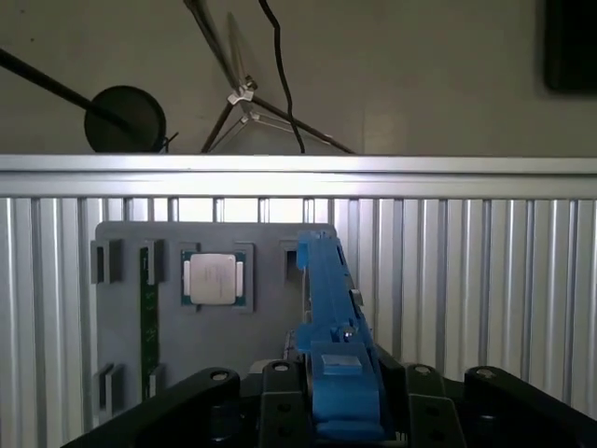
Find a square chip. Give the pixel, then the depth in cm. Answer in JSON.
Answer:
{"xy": [212, 278], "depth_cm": 30.8}

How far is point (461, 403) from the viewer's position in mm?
109

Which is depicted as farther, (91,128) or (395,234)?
(91,128)

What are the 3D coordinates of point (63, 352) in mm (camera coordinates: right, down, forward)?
(-204, 107, 318)

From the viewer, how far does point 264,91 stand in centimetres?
110.3

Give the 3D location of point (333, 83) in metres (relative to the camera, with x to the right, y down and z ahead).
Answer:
(0.107, -0.441, 1.116)

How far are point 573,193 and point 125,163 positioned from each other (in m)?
0.412

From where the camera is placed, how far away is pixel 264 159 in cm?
33.4

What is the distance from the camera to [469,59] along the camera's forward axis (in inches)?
44.77

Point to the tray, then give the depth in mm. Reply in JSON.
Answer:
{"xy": [260, 317], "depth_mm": 318}

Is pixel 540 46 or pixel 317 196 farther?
pixel 540 46

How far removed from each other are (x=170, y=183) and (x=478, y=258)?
0.289m

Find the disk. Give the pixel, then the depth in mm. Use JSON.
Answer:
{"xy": [131, 107], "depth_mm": 1016}

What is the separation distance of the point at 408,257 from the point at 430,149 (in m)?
0.887

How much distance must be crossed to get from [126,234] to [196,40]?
0.981 meters

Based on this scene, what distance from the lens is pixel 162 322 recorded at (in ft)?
1.040

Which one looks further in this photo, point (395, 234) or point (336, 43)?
point (336, 43)

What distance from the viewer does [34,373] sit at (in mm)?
316

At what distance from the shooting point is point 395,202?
0.339 metres

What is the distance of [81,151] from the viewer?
1.079 metres
